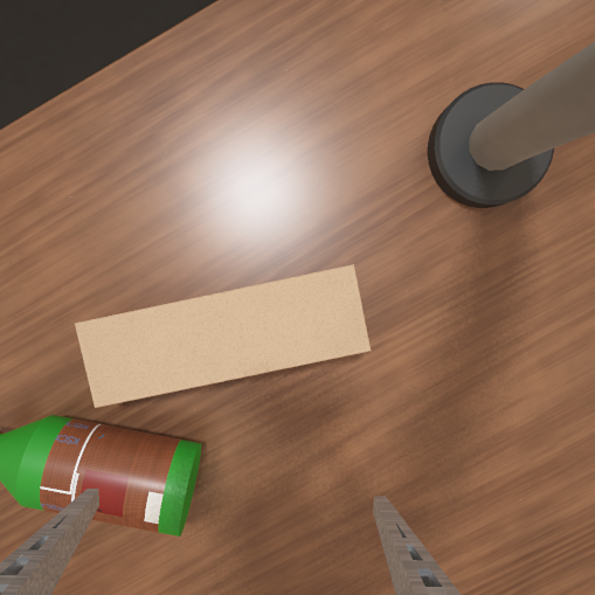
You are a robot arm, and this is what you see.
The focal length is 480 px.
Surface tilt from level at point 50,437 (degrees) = 53°
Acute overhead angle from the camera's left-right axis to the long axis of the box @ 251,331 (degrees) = 12°
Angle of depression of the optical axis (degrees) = 87°
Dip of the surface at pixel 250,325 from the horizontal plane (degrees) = 0°
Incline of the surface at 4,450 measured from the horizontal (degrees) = 42°
